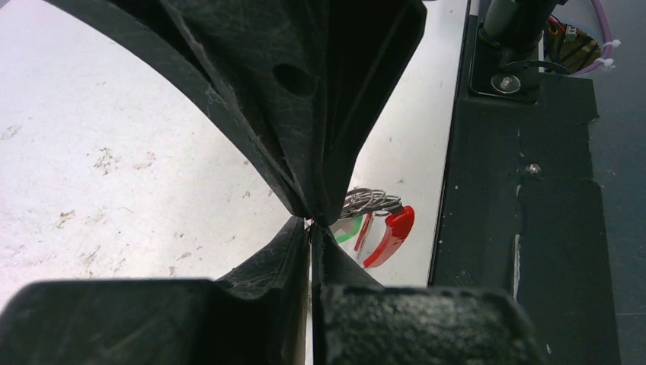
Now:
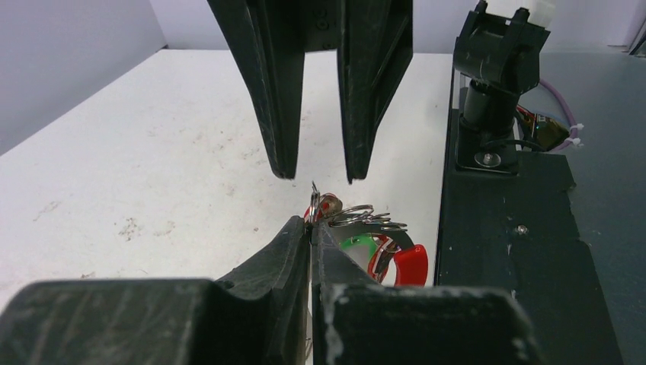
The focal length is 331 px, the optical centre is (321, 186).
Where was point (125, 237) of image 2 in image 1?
[101, 170]
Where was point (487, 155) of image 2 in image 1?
[506, 79]
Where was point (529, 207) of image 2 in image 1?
[544, 143]
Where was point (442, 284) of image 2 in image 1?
[446, 227]
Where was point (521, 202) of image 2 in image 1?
[536, 136]
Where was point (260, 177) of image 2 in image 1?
hidden
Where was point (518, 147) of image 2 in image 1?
[541, 70]
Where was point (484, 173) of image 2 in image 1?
[499, 100]
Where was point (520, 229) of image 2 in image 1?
[532, 168]
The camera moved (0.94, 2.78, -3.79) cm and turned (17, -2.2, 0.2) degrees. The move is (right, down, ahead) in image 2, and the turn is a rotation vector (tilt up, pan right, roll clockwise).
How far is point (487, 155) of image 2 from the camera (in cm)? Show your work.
In image 1: (506, 79)
Lens distortion: small
Without the rotation = (506, 79) rotated by (-17, 2.2, -0.2) degrees = (513, 179)
Shift in x = 513 - 487 = 26 px
Pixels from centre = 513 - 321 = 192 px
Depth = (focal length * move right - pixels from centre * move ahead) / shift = (331 * 0.94 - 192 * (-3.79)) / 26 = (311.14 - (-727.68)) / 26 = 1038.82 / 26 = 40.0 cm
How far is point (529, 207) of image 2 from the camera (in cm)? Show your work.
In image 1: (544, 143)
Lens distortion: small
Without the rotation = (544, 143) rotated by (-17, 2.2, -0.2) degrees = (564, 241)
Shift in x = 564 - 529 = 35 px
Pixels from centre = 564 - 321 = 243 px
Depth = (focal length * move right - pixels from centre * move ahead) / shift = (331 * 0.94 - 243 * (-3.79)) / 35 = (311.14 - (-920.97)) / 35 = 1232.11 / 35 = 35.2 cm
